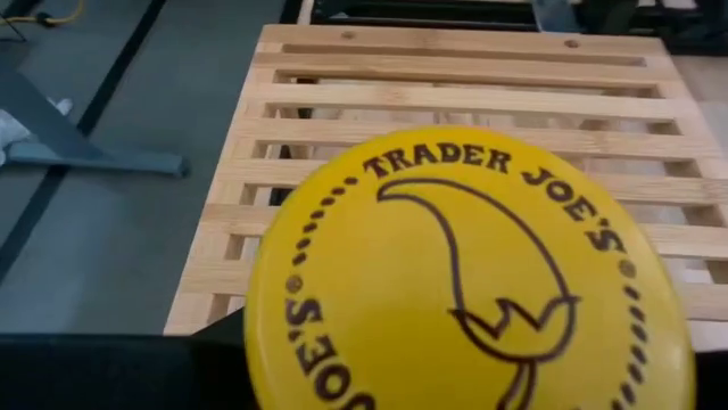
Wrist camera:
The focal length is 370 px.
Query: Compute the distance between the fingertips and the yellow lid at (x=466, y=279). Use a full sentence.
Result: The yellow lid at (x=466, y=279) sits 0.052 m from the gripper's fingertips.
